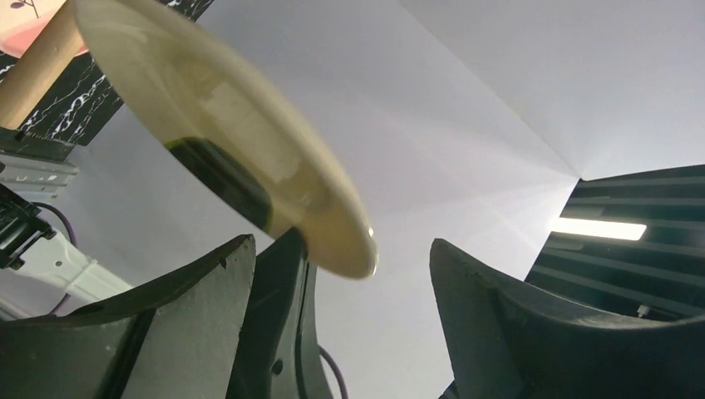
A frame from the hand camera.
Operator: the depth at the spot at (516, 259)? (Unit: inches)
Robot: Approximately 36.0 inches.
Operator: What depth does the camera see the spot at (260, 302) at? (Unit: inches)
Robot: Approximately 8.4 inches.
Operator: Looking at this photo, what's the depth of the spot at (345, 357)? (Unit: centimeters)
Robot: Approximately 82.2 centimeters.
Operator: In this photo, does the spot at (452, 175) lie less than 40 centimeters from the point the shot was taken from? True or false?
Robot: False.
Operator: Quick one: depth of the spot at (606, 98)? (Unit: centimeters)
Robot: Approximately 70.2 centimeters.
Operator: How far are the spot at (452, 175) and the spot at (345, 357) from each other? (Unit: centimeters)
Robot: Approximately 49.8 centimeters.
